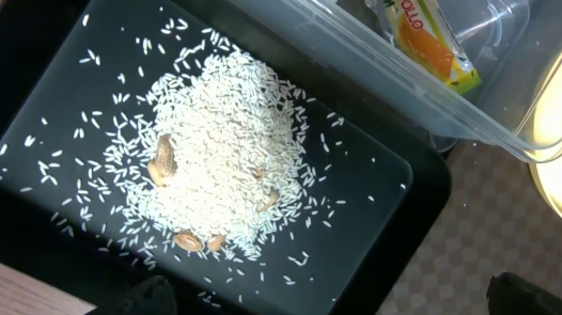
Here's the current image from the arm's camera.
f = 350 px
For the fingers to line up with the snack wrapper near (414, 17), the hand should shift 59 mm right.
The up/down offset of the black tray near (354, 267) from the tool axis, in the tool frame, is 112 mm down.
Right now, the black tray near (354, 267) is 178 mm from the gripper tips.
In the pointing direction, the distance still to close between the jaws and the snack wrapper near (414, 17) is 191 mm.
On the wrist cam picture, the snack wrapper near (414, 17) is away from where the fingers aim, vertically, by 63 mm up.
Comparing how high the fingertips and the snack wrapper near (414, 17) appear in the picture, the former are lower.
